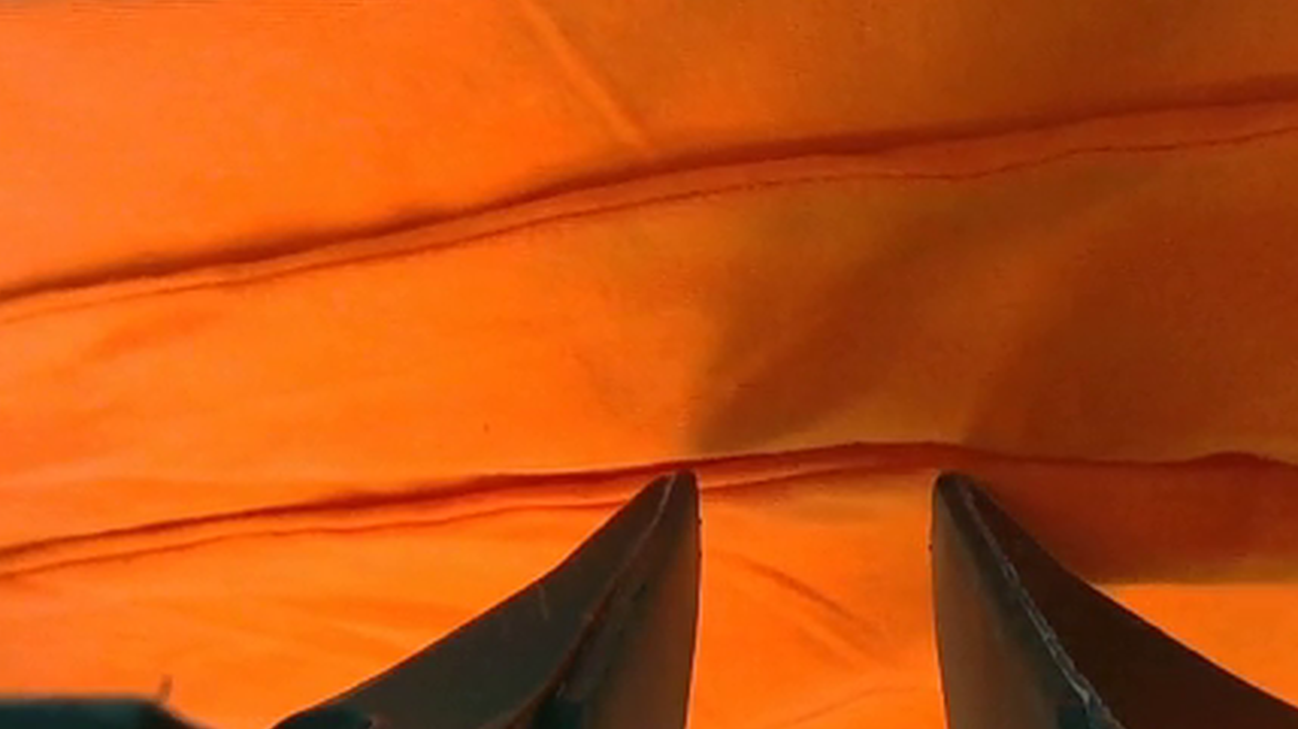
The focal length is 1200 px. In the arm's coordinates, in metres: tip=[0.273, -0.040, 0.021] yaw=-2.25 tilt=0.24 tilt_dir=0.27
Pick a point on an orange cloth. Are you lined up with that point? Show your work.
Orange cloth: pixel (1184, 152)
Spot straight below the gripper: (823, 456)
Offset right in the image ≈ 0.037 m
Offset up in the image ≈ 0.050 m
Image right, in the arm's axes = (cos(yaw), sin(yaw)) = (cos(-2.25), sin(-2.25)) = (-0.628, -0.778)
Image up, in the arm's axes = (-sin(yaw), cos(yaw)) = (0.778, -0.628)
Move = offset right × image right + offset up × image up = 0.037 × (-0.628, -0.778) + 0.050 × (0.778, -0.628) = (0.016, -0.060) m
Goal = tip + move = (0.273, -0.040) + (0.016, -0.060) = (0.289, -0.100) m
Length of the move = √(0.016² + (-0.060)²) = 0.062 m
Lined up (within 0.02 m)? 0.062 ≥ 0.02, so no
